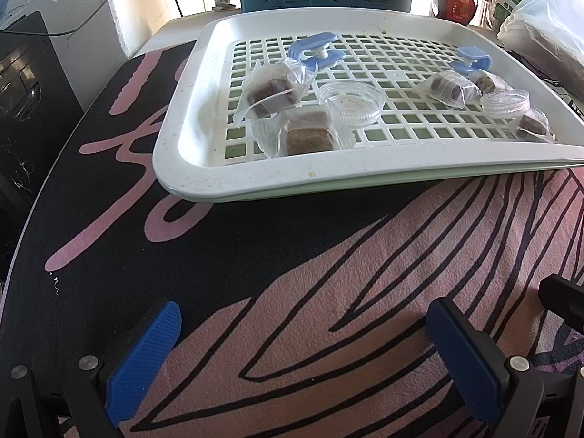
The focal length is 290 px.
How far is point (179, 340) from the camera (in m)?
0.105
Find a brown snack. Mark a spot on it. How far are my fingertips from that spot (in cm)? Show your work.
Where the fingertips would meet: pixel (301, 292), depth ≈ 13.1 cm
Brown snack: pixel (301, 140), depth ≈ 13.2 cm
Ahead = object depth − fingertip depth = 13.2 − 13.1 = 0.1 cm
Right of the fingertips ≈ 0.0 cm
Down from the fingertips ≈ -7.0 cm
Total distance = √(ahead² + right² + down²) = √(0.1² + 0.0² + (-7.0)²) = 7.0 cm
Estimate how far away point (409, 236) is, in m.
0.135
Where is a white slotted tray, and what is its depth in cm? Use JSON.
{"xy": [208, 157], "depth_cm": 14.9}
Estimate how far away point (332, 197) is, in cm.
14.8
